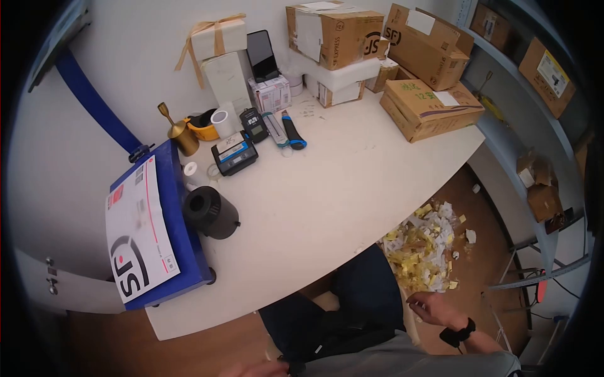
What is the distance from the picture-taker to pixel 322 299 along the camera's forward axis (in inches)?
23.68

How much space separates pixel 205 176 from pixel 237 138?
14.4 centimetres

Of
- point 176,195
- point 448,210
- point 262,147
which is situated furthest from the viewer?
point 448,210

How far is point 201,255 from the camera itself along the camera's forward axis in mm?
341

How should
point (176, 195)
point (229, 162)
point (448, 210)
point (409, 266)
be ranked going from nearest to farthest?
point (176, 195) < point (229, 162) < point (409, 266) < point (448, 210)

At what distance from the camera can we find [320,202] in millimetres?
463

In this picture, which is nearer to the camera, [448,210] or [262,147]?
[262,147]

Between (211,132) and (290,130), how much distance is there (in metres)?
0.23

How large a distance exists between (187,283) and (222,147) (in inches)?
13.64

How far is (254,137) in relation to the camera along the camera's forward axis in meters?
0.51

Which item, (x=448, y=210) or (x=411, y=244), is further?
(x=448, y=210)

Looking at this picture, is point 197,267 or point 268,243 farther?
point 268,243

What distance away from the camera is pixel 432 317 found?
0.30 m

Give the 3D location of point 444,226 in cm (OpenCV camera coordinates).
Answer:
(88.5, 24.3, 96.2)

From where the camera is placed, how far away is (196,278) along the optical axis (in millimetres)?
301

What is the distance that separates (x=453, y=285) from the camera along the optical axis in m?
0.88

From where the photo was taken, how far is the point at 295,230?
0.44 m

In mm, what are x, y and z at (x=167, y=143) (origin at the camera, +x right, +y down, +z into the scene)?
(-380, -122, 431)

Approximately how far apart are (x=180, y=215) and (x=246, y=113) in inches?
12.14

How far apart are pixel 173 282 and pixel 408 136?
0.71 metres

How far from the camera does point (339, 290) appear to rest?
586 millimetres

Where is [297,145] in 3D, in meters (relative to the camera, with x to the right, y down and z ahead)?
(-0.017, -0.112, 0.513)

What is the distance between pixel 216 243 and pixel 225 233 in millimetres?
36
